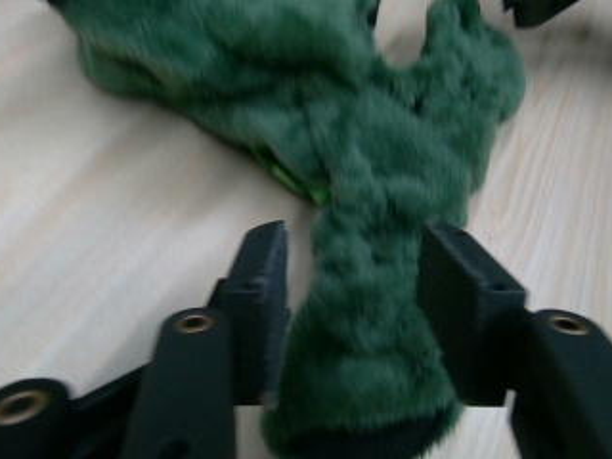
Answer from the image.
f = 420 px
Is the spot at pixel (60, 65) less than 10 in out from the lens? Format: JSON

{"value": true}

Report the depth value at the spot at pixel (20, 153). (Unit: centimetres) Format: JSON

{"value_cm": 15.5}

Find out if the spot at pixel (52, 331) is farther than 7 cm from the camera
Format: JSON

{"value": true}

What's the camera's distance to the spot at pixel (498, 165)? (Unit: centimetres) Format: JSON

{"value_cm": 20.9}

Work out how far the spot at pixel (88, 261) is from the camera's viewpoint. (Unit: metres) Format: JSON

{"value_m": 0.141}

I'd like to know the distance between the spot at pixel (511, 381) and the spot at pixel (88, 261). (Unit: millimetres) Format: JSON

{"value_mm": 131}

